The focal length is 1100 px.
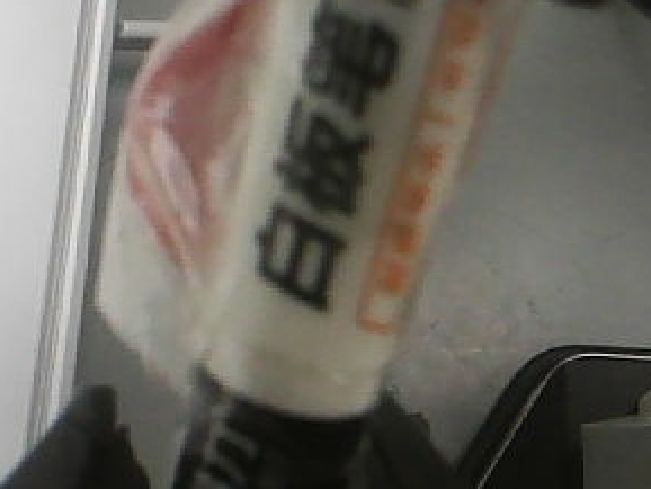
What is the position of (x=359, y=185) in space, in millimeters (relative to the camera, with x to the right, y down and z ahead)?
(2, -4, 78)

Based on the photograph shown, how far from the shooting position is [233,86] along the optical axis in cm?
8.3

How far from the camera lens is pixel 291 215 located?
8.0cm

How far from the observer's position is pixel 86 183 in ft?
1.32

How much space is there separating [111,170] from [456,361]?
2.348 feet

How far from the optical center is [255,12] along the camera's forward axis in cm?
8.0

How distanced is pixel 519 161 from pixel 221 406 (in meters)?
1.10

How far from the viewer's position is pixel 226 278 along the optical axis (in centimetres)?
8.4

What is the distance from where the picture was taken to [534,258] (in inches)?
44.30

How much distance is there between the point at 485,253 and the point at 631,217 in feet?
0.49

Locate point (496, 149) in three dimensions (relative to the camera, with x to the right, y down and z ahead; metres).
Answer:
(0.177, -0.099, 1.164)

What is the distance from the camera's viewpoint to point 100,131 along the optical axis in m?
0.41

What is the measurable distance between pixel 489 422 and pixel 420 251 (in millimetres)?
980

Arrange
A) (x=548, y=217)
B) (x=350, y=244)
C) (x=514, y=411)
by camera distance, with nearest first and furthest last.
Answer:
(x=350, y=244), (x=514, y=411), (x=548, y=217)

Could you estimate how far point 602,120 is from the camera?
1.18 m

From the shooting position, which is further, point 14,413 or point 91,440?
point 14,413

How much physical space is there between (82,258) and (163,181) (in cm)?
31.5

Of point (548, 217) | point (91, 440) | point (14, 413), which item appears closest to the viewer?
point (91, 440)

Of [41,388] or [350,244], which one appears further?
[41,388]

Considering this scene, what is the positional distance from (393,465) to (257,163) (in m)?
0.04

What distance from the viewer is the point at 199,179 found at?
0.09 metres

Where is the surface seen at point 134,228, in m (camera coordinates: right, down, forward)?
(-0.017, -0.001, 0.096)

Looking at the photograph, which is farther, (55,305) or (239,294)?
(55,305)
